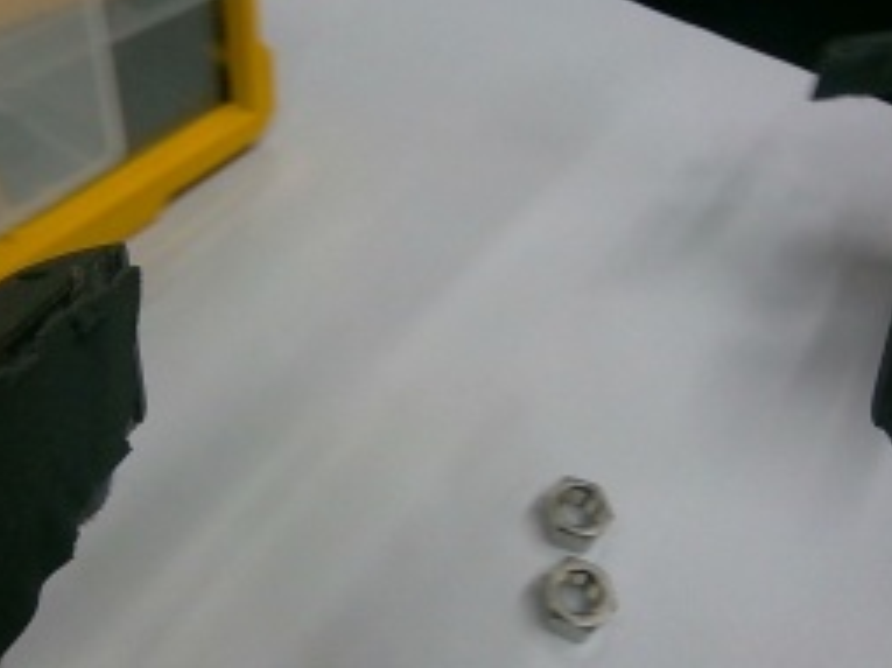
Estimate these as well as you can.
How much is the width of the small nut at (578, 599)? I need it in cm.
2.4 cm

